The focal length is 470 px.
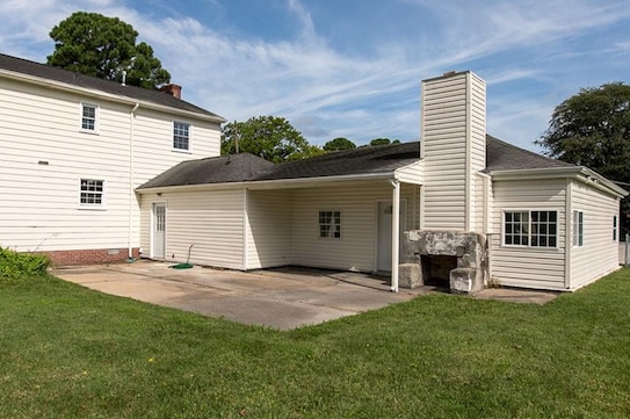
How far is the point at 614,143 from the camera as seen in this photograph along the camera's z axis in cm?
4067

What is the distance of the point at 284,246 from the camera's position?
15.4m

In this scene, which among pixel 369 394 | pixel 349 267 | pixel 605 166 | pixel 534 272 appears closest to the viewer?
pixel 369 394

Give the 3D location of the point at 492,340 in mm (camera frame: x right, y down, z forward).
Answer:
(2318, 1718, 6202)

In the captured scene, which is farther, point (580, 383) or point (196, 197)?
point (196, 197)

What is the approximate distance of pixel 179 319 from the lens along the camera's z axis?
272 inches

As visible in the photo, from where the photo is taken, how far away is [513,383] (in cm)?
462

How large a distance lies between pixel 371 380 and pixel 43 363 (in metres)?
3.39

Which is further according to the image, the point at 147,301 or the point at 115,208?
the point at 115,208

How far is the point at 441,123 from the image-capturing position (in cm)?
1130

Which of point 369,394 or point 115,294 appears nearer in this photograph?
point 369,394

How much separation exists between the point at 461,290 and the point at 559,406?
20.1ft

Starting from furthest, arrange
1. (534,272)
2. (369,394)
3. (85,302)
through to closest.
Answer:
1. (534,272)
2. (85,302)
3. (369,394)

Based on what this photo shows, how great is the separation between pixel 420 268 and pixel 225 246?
6.22m

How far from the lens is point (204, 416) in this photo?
3.69 meters

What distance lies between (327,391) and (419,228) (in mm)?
8622

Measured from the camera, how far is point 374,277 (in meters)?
12.7

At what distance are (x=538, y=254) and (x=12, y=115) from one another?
48.9 feet

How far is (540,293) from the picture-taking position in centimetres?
1035

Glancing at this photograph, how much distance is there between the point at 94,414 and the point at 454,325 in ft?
16.9

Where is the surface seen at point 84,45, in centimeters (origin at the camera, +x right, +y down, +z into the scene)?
(-1626, -1151, 3239)

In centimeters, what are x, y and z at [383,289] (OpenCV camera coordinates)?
(156, 183, 1073)

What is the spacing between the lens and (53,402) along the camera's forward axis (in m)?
3.83
